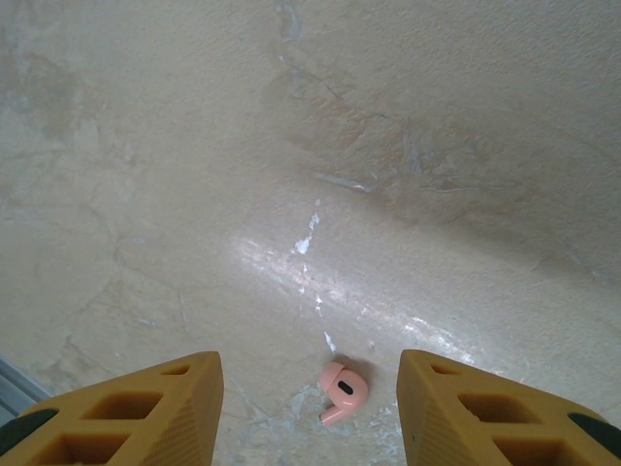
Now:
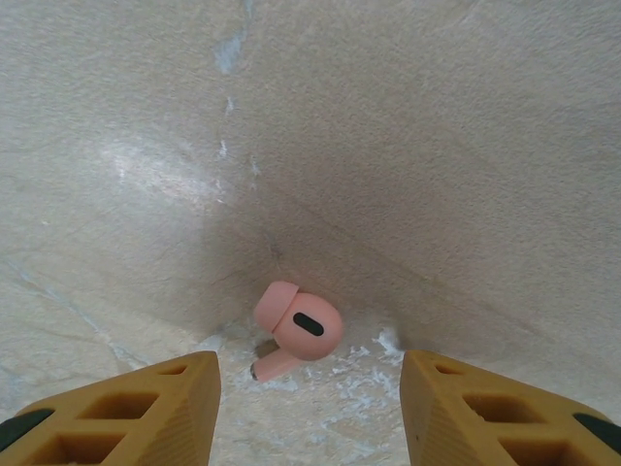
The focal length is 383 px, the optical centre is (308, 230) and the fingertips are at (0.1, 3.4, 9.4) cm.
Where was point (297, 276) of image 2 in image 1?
[345, 359]
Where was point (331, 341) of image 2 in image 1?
[359, 399]
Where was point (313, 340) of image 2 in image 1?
[349, 398]
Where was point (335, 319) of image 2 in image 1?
[363, 387]
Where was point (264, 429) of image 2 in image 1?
[331, 463]
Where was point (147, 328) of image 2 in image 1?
[264, 386]
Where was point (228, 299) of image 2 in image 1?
[307, 371]
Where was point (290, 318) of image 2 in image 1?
[336, 384]
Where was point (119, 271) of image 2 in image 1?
[250, 351]
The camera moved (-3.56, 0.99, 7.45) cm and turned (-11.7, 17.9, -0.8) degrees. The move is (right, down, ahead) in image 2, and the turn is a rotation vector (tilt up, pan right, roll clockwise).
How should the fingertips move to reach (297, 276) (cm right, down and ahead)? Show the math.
Same point in image 1: (345, 359)
Lens distortion: small
Corrected for the turn = (345, 359) rotated by (11.7, -17.9, 0.8) degrees = (223, 277)
Disparity in x = 223 - 297 = -74 px
Pixels from centre = 223 - 308 = -85 px
Depth = (focal length × move right - pixels from centre × move ahead) / disparity = (383 × (-3.56) - (-85) × 7.45) / (-74) = (-1363.48 - (-633.25)) / (-74) = -730.23 / (-74) = 9.9 cm
Right of the camera = (x - centre x) × depth / focal length = (297 - 308) × 9.9 / 383 = -0.3 cm
Down from the camera = (y - centre y) × depth / focal length = (276 - 230) × 9.9 / 383 = 1.2 cm
From the fingertips = (right, down, depth) - fingertips = (-0.3, 1.2, 9.9) - (0.1, 3.4, 9.4) = (-0.4, -2.2, 0.5) cm
Would closing now pinch that exact spot? maybe
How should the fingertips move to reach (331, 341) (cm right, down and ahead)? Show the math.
Same point in image 1: (359, 399)
Lens distortion: small
Corrected for the turn = (359, 399) rotated by (11.7, -17.9, 0.8) degrees = (237, 312)
Disparity in x = 237 - 331 = -94 px
Pixels from centre = 237 - 308 = -71 px
Depth = (focal length × move right - pixels from centre × move ahead) / disparity = (383 × (-3.56) - (-71) × 7.45) / (-94) = (-1363.48 - (-528.95)) / (-94) = -834.53 / (-94) = 8.9 cm
Right of the camera = (x - centre x) × depth / focal length = (331 - 308) × 8.9 / 383 = 0.5 cm
Down from the camera = (y - centre y) × depth / focal length = (341 - 230) × 8.9 / 383 = 2.6 cm
From the fingertips = (right, down, depth) - fingertips = (0.5, 2.6, 8.9) - (0.1, 3.4, 9.4) = (0.4, -0.8, -0.5) cm
Would closing now pinch that exact spot? yes
